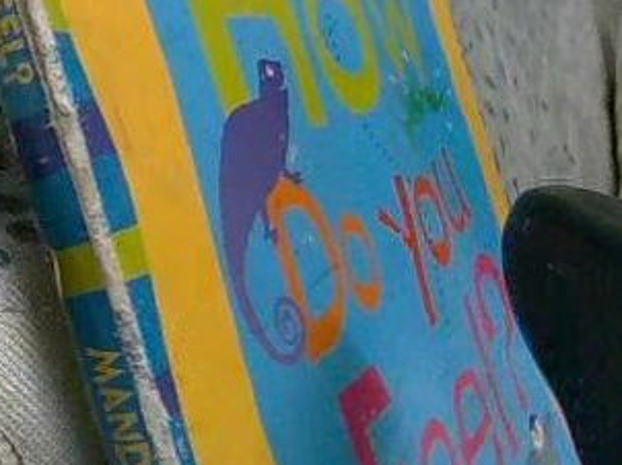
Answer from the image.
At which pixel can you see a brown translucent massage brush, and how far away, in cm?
This photo doesn't show any brown translucent massage brush.
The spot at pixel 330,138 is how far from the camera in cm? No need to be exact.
15 cm.
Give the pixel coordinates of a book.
332,233
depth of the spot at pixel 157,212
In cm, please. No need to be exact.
10 cm.
